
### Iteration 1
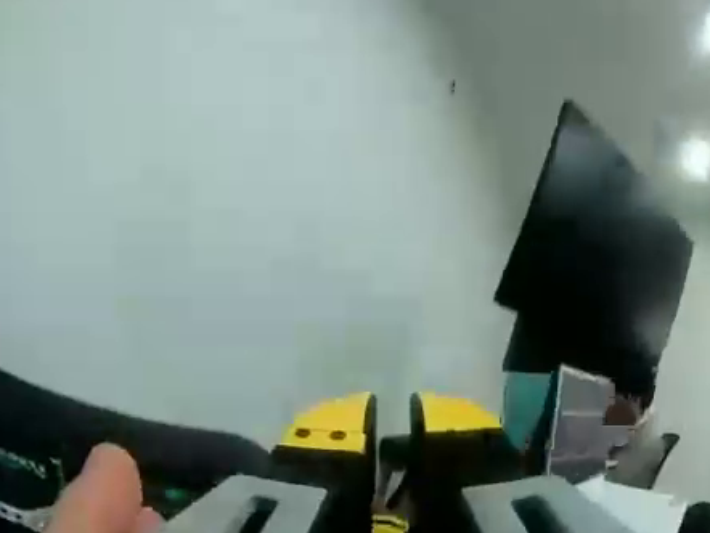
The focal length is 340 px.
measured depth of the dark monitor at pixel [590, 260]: 48 cm
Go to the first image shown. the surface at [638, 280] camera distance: 52 cm

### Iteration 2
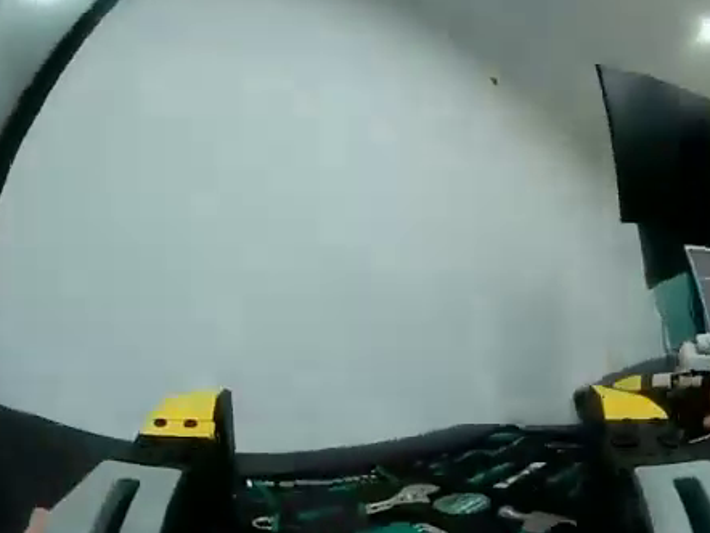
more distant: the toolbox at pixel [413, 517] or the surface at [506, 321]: The surface at [506, 321]
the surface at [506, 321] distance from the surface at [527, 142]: 99 cm
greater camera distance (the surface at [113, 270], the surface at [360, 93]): The surface at [360, 93]

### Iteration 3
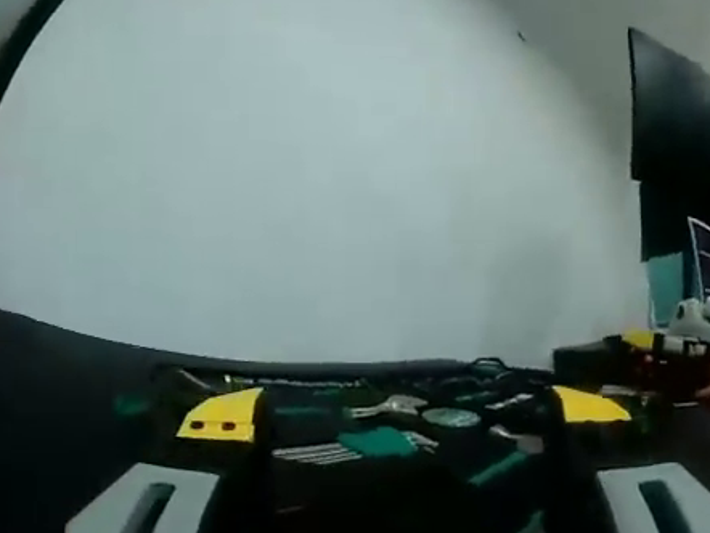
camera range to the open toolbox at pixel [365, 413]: 29 cm
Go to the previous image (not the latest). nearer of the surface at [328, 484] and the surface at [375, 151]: The surface at [328, 484]
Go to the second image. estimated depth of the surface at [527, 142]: 146 cm
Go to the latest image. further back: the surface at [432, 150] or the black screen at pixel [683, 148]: The surface at [432, 150]
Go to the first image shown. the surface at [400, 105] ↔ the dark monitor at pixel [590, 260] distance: 89 cm
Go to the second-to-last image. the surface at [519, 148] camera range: 139 cm
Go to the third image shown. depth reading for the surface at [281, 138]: 68 cm
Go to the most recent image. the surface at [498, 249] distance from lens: 104 cm
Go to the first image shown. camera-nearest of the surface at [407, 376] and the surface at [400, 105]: The surface at [400, 105]
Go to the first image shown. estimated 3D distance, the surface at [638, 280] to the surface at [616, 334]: 13 cm
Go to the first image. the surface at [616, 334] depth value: 53 cm
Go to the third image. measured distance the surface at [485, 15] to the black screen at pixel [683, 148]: 113 cm
